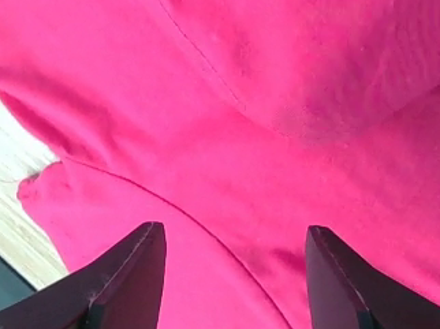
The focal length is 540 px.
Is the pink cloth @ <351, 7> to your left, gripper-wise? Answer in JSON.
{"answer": false}
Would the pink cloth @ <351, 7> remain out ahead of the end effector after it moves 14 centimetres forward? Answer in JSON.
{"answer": false}
